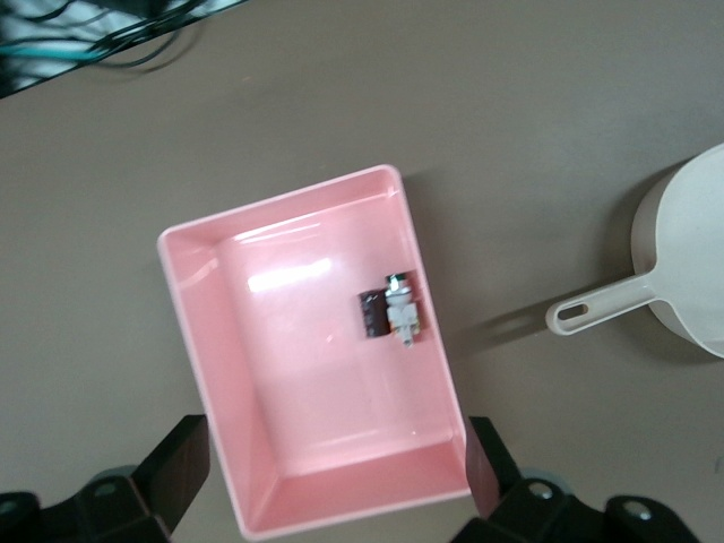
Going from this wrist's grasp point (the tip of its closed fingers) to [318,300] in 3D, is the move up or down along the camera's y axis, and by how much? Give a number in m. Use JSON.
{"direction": "up", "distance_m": 0.034}

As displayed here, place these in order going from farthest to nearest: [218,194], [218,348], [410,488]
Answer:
[218,194] → [218,348] → [410,488]

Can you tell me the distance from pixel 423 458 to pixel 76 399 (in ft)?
1.415

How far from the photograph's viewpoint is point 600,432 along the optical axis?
19.70 inches

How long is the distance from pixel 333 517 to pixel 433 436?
6.01 inches

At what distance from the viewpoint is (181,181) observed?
1.729ft

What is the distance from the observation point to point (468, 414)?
0.511 meters

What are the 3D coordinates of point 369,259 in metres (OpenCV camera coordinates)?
(0.004, -0.020, 0.512)

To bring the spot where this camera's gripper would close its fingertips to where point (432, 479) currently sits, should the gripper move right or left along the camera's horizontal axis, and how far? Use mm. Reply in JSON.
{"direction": "right", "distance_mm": 77}

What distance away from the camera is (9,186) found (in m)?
0.543

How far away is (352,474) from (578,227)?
0.378 metres

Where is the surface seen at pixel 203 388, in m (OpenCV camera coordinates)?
(-0.159, 0.110, 0.427)

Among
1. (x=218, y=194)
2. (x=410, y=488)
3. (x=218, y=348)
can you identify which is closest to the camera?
(x=410, y=488)

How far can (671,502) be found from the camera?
1.630 feet

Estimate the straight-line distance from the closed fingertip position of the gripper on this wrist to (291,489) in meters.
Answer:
0.378

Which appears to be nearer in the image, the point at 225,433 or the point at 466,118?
the point at 225,433

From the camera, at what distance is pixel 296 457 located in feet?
1.719

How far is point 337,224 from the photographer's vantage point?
514 mm

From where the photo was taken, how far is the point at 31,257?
54.2 centimetres

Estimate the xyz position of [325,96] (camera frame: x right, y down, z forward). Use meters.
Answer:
(-0.047, -0.211, 0.513)

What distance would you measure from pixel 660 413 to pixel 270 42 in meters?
0.624

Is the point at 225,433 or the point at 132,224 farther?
the point at 132,224

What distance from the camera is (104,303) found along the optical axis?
537mm

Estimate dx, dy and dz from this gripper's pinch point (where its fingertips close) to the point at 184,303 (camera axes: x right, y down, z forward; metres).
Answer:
(-0.169, -0.035, 0.271)

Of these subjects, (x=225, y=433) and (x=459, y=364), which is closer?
(x=225, y=433)

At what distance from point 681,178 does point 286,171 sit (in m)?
0.436

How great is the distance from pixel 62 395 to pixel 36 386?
0.117 feet
